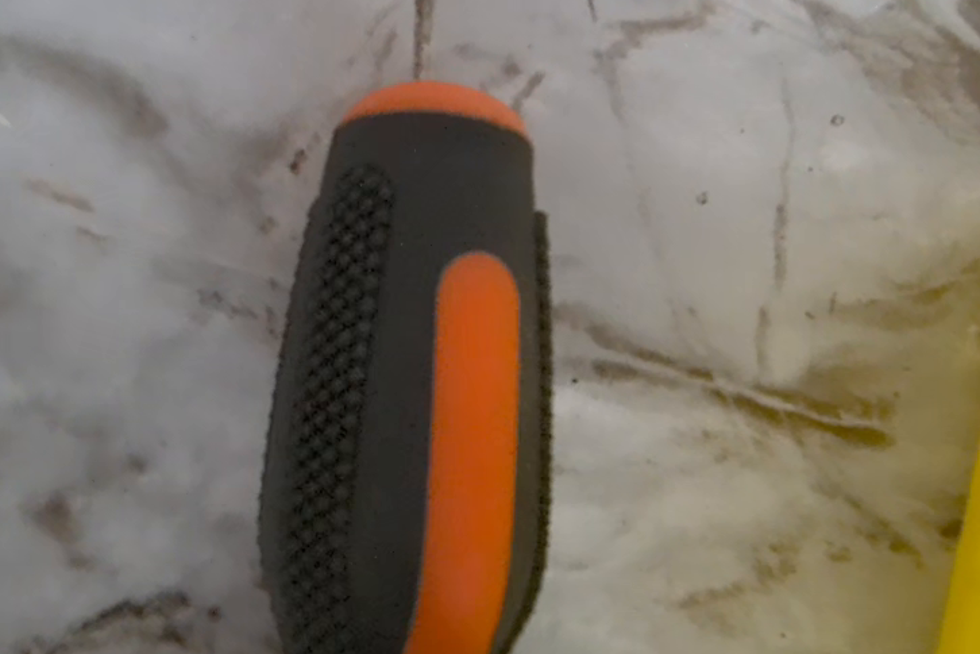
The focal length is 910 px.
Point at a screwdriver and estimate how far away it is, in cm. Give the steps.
Location: (409, 406)
Endpoints: (273, 605), (523, 618)
Size in pixels = √((523 - 273)² + (618 - 605)²) = 250 px
True size ≈ 2.5 cm
Depth = focal length × true size / size in pixels = 910 × 2.5 / 250 = 9.1 cm
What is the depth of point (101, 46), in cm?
11.2
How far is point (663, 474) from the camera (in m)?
0.127
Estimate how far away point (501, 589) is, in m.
0.087
